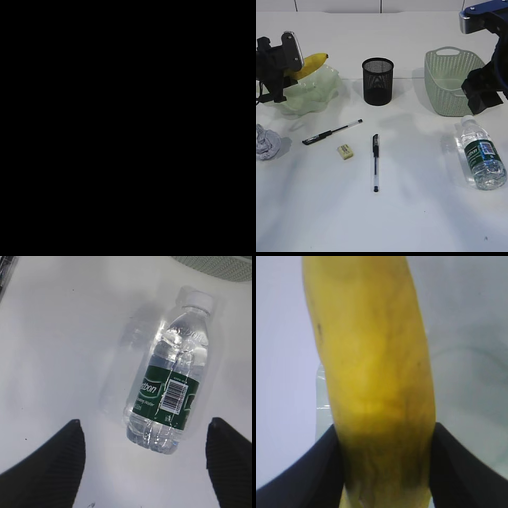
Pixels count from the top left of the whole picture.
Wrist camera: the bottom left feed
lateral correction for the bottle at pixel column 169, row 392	Right
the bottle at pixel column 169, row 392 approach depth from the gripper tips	125 mm
